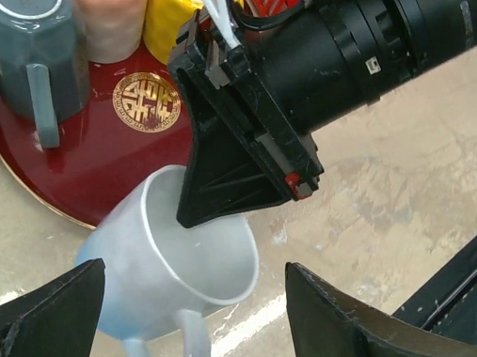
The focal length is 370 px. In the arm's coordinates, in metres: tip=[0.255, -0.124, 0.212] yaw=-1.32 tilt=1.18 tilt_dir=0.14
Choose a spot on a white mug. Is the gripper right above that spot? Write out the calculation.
White mug: pixel (171, 273)
Where the gripper would land: (177, 280)
Gap right in the picture ≈ -0.004 m
Gap up in the picture ≈ 0.002 m
Picture right, in the arm's axes = (cos(yaw), sin(yaw)) = (cos(-1.32), sin(-1.32)) = (0.248, -0.969)
Picture up, in the arm's axes = (-sin(yaw), cos(yaw)) = (0.969, 0.248)
Move = gap right × picture right + gap up × picture up = -0.004 × (0.248, -0.969) + 0.002 × (0.969, 0.248) = (0.001, 0.004) m
Target = tip + move = (0.255, -0.124) + (0.001, 0.004) = (0.256, -0.120) m
Length of the move = √(0.001² + 0.004²) = 0.004 m
Lined up (within 0.02 m)? 0.004 < 0.02, so yes
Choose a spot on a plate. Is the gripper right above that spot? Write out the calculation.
Plate: pixel (131, 131)
Where the gripper would land: (177, 280)
Gap right in the picture ≈ -0.023 m
Gap up in the picture ≈ 0.167 m
Picture right, in the arm's axes = (cos(yaw), sin(yaw)) = (cos(-1.32), sin(-1.32)) = (0.248, -0.969)
Picture up, in the arm's axes = (-sin(yaw), cos(yaw)) = (0.969, 0.248)
Move = gap right × picture right + gap up × picture up = -0.023 × (0.248, -0.969) + 0.167 × (0.969, 0.248) = (0.156, 0.064) m
Target = tip + move = (0.255, -0.124) + (0.156, 0.064) = (0.411, -0.060) m
Length of the move = √(0.156² + 0.064²) = 0.169 m
Lined up (within 0.02 m)? 0.169 ≥ 0.02, so no
